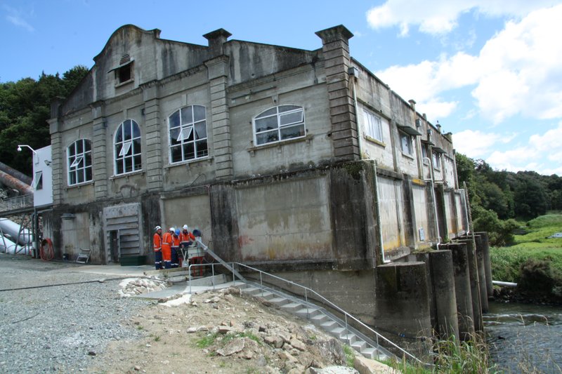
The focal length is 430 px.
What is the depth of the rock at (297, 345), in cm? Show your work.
Endpoints: (289, 340), (306, 348)
Real span ~ 41.7 cm
Span in pixels = sqrt((306 - 289)**2 + (348 - 340)**2) = 19 px
Distance from the camera = focal length * real span / span in pixels = 430 * 41.7 / 19 = 943.7 cm
